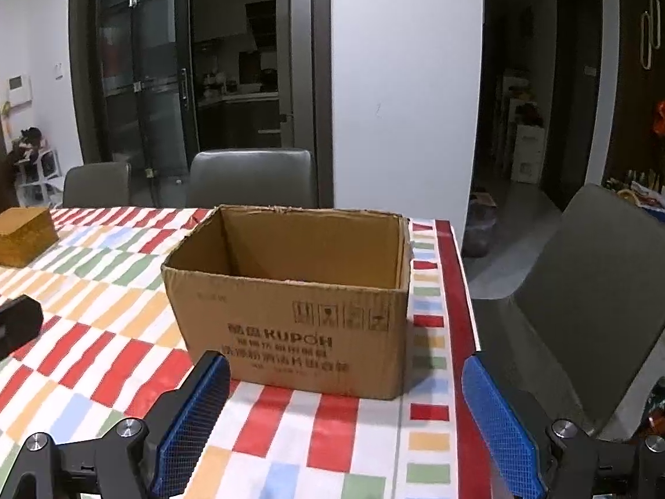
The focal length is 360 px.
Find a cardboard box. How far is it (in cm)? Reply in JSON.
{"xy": [297, 294], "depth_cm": 28.4}
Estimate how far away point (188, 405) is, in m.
0.086
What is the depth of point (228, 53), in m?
3.313
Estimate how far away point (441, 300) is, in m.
0.496
